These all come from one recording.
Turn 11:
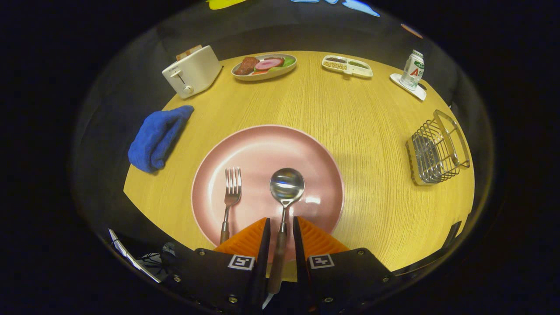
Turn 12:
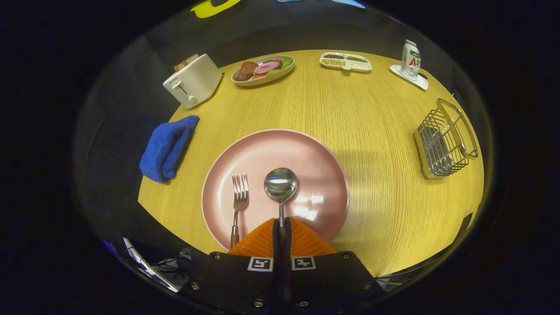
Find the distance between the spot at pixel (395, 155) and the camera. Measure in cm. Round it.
17
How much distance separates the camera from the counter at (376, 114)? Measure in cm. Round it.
21
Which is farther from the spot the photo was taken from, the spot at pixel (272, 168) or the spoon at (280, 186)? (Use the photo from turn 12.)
spot at pixel (272, 168)
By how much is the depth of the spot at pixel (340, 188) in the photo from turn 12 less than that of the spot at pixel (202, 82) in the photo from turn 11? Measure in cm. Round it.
15
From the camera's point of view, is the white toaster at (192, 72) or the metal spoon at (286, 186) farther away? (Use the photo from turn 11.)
white toaster
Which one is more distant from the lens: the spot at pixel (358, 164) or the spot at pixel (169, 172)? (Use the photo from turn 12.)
spot at pixel (169, 172)
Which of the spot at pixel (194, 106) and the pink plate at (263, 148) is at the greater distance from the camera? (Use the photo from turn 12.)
spot at pixel (194, 106)
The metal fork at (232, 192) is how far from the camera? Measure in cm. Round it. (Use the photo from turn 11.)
18
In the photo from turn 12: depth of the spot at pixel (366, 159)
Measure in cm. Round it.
18
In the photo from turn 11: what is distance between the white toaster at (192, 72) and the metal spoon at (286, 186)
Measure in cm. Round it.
41
